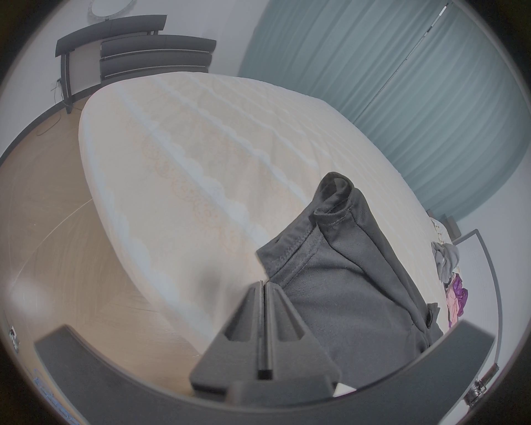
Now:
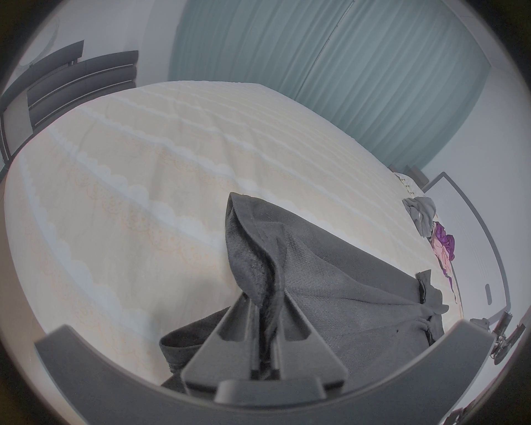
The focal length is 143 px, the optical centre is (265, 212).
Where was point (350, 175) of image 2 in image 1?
[392, 202]
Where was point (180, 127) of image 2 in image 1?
[279, 123]
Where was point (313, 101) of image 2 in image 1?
[370, 128]
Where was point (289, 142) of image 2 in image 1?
[352, 161]
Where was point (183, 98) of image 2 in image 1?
[273, 99]
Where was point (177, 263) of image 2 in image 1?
[290, 208]
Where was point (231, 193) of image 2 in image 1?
[320, 181]
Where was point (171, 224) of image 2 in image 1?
[286, 184]
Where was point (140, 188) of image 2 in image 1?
[263, 154]
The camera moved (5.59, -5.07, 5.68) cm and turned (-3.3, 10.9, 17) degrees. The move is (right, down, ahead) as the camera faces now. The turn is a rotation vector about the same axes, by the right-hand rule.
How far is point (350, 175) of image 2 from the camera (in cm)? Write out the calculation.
In image 1: (392, 202)
Lens distortion: too large to triangulate
Estimated depth ≈ 33.6 cm
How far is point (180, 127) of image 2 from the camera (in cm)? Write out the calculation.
In image 1: (279, 123)
Lens distortion: too large to triangulate
Estimated depth ≈ 17.6 cm
